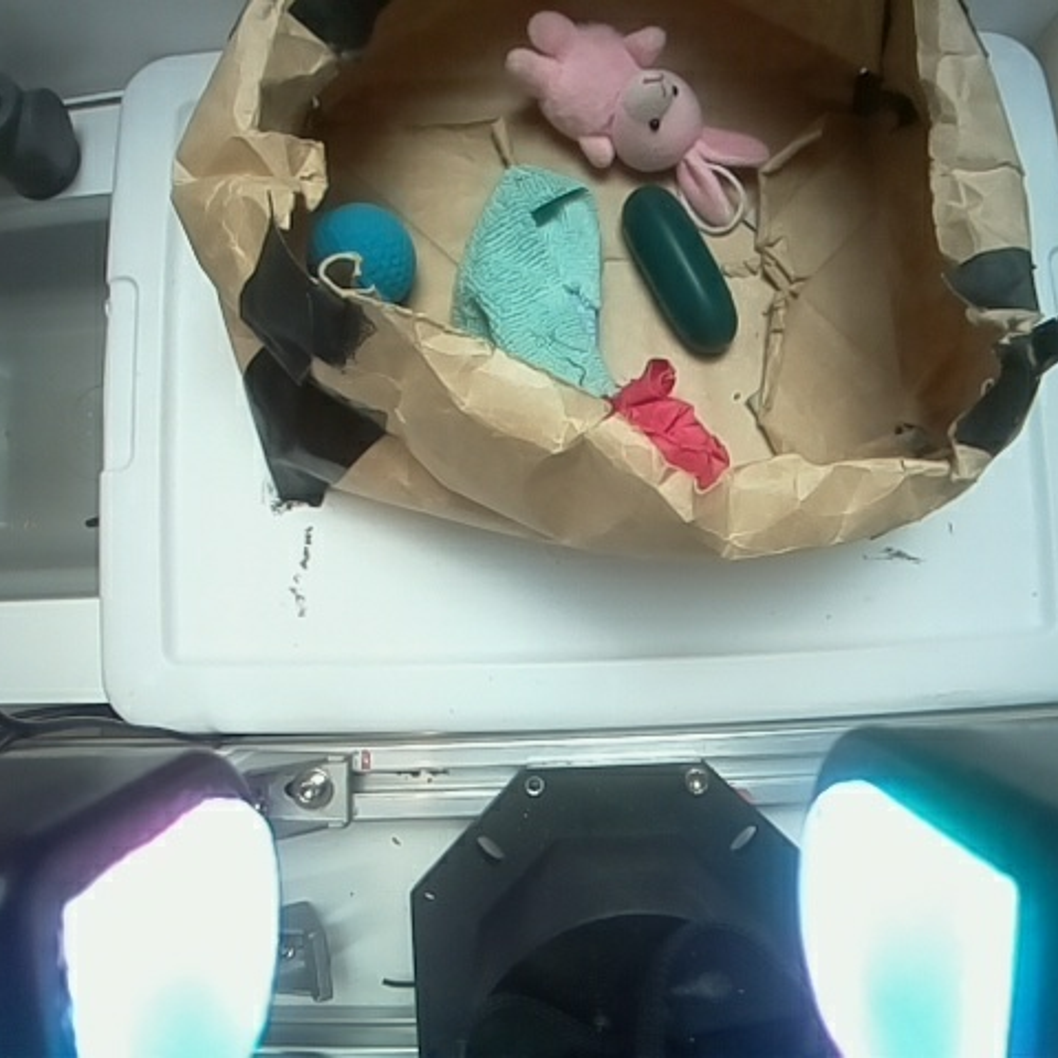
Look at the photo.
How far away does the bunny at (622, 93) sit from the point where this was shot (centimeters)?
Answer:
Around 27cm
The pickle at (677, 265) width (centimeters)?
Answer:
Around 3cm
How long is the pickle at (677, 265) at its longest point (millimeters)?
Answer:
Around 73mm
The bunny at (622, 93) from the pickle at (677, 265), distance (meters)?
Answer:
Around 0.07m
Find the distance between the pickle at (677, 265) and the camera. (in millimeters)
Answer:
Around 283mm
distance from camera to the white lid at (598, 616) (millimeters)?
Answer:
Around 289mm
